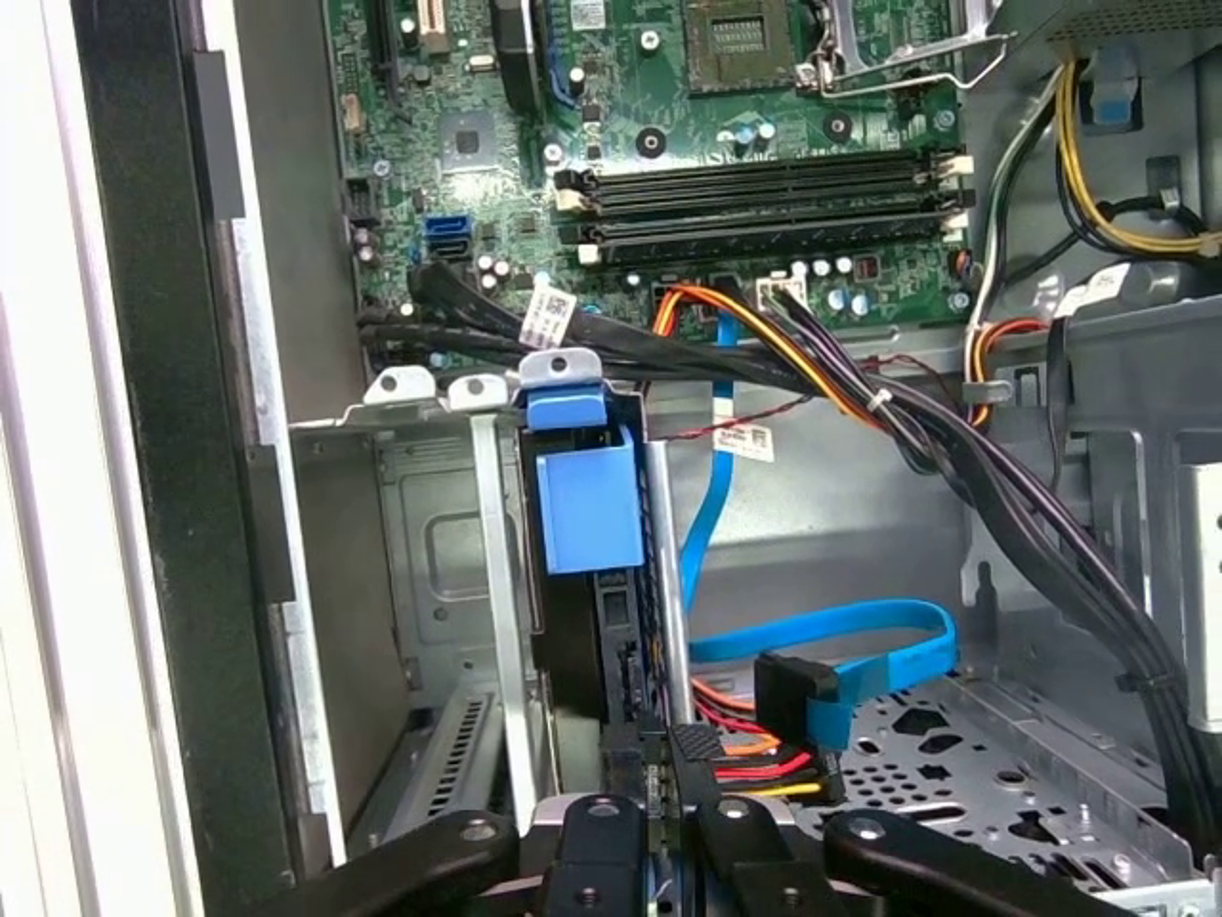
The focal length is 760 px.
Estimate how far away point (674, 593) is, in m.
0.177
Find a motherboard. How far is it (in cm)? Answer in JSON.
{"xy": [604, 151], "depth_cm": 29.7}
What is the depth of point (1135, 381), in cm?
22.4
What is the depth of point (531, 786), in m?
0.171
